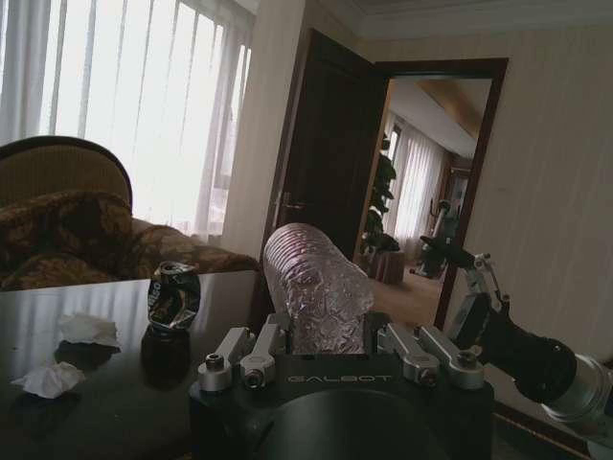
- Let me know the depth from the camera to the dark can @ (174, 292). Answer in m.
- ~0.544 m
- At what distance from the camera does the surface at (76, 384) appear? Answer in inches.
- ~15.2 in
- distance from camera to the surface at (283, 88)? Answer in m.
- ~2.297 m
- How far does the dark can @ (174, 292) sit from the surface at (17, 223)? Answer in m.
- ~1.293 m
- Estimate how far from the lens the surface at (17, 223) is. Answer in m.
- ~1.438 m
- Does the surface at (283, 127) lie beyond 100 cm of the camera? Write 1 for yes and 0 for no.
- 1
